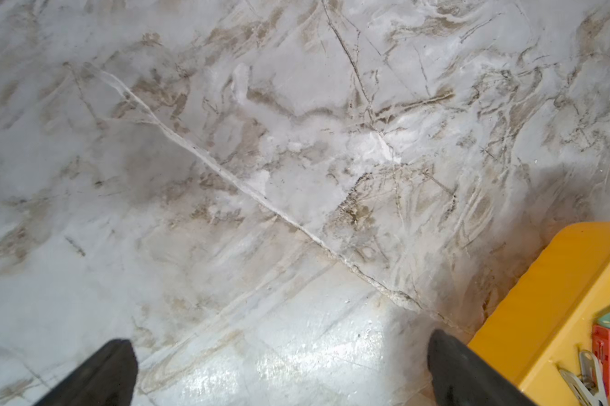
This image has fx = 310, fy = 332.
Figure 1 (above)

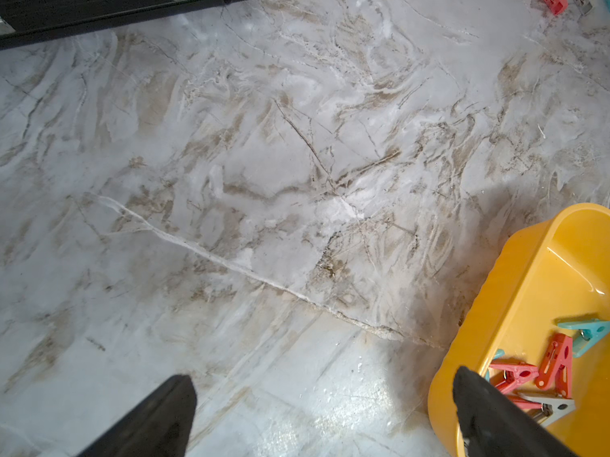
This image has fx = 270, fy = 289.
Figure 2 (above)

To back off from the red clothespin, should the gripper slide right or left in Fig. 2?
left
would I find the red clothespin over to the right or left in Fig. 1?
right
